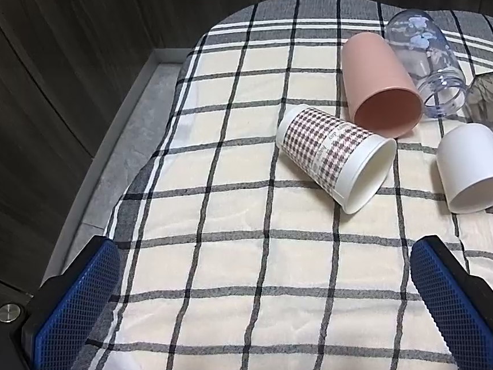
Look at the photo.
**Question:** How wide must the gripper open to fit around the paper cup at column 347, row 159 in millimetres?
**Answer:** Roughly 59 millimeters.

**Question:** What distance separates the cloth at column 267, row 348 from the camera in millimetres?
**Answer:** Roughly 246 millimeters.

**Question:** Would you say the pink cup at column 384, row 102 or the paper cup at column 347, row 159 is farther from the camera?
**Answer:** The pink cup.

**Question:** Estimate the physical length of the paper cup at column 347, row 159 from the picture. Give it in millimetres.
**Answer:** Roughly 110 millimeters.

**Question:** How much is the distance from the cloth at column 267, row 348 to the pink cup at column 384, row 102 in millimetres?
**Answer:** Roughly 269 millimeters.

